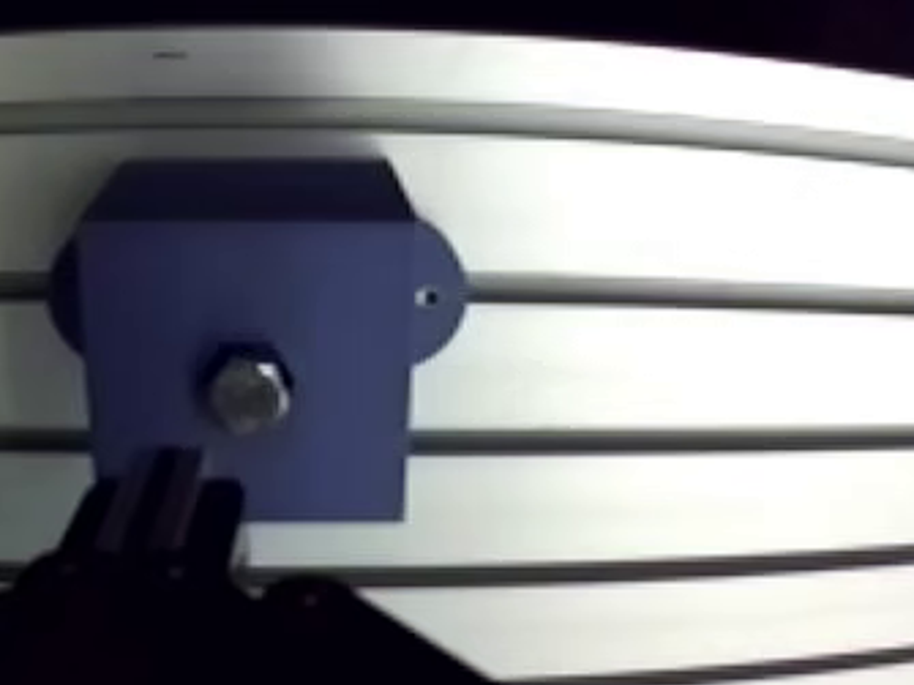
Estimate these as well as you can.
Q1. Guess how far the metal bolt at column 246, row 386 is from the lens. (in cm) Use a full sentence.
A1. The camera is separated from the metal bolt at column 246, row 386 by 22.8 cm.

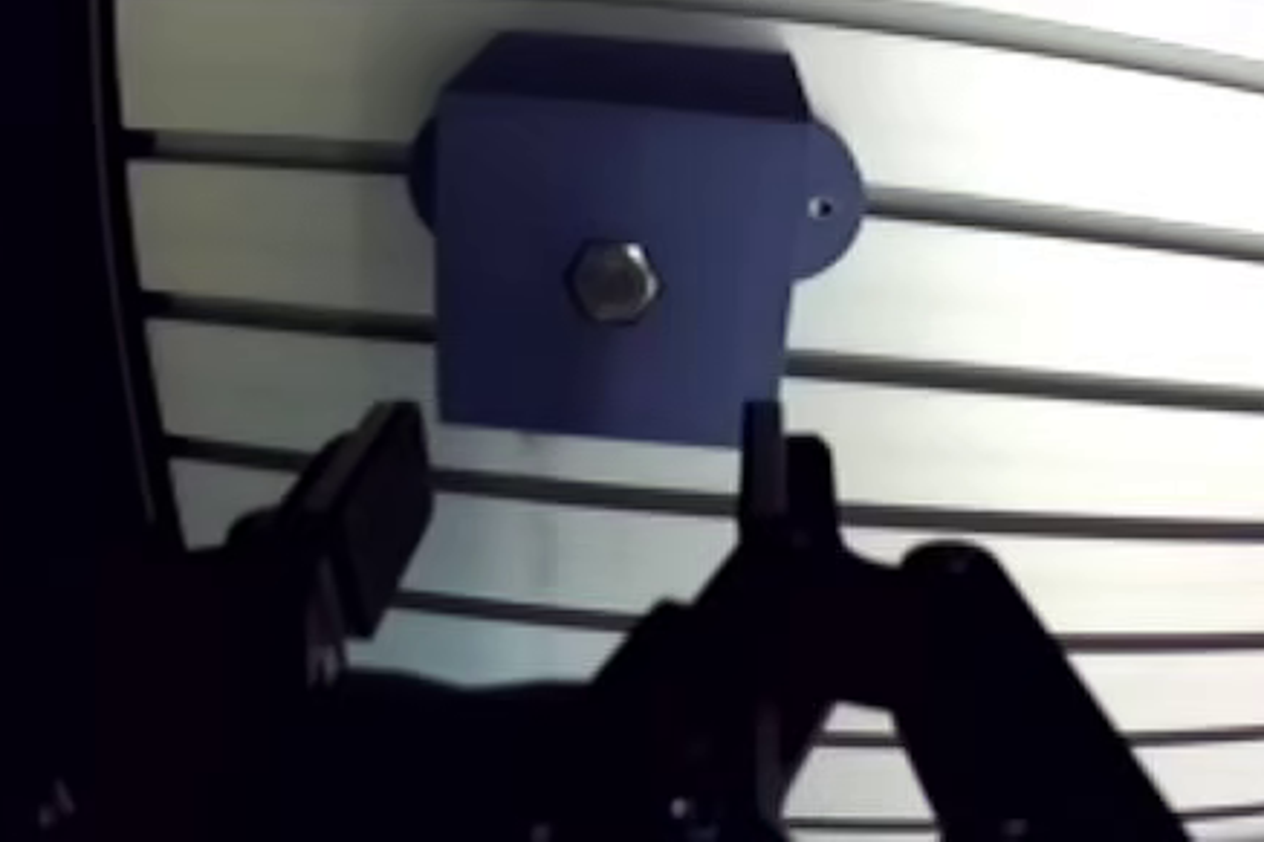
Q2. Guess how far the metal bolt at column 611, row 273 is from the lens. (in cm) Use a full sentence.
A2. The camera is separated from the metal bolt at column 611, row 273 by 22.2 cm.

